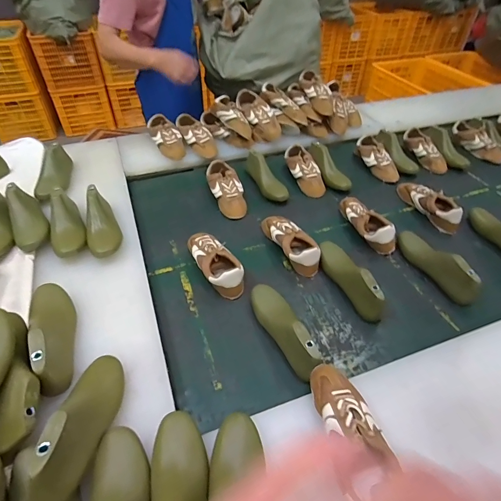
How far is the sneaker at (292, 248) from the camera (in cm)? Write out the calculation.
Opposite edges: (268, 216), (316, 273)
Physical size parallel to the image plane ≈ 19.6 cm
Apparent size = √((316 − 268)² + (273 − 216)²) = 75 px
Focal length ≈ 340 px
Distance = focal length × physical size / apparent size = 340 × 19.6 / 75 = 88.9 cm
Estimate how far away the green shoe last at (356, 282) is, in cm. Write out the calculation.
Opposite edges: (321, 242), (381, 317)
Physical size parallel to the image plane ≈ 22.5 cm
Apparent size = √((381 − 321)² + (317 − 242)²) = 96 px
Distance = focal length × physical size / apparent size = 340 × 22.5 / 96 = 79.7 cm
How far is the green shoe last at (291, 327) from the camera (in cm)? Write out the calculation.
Opposite edges: (254, 286), (313, 368)
Physical size parallel to the image plane ≈ 20.7 cm
Apparent size = √((313 − 254)² + (368 − 286)²) = 101 px
Distance = focal length × physical size / apparent size = 340 × 20.7 / 101 = 69.7 cm
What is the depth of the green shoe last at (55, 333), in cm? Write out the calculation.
Opposite edges: (55, 284), (47, 396)
Physical size parallel to the image plane ≈ 20.7 cm
Apparent size = √((55 − 47)² + (396 − 284)²) = 112 px
Distance = focal length × physical size / apparent size = 340 × 20.7 / 112 = 62.8 cm
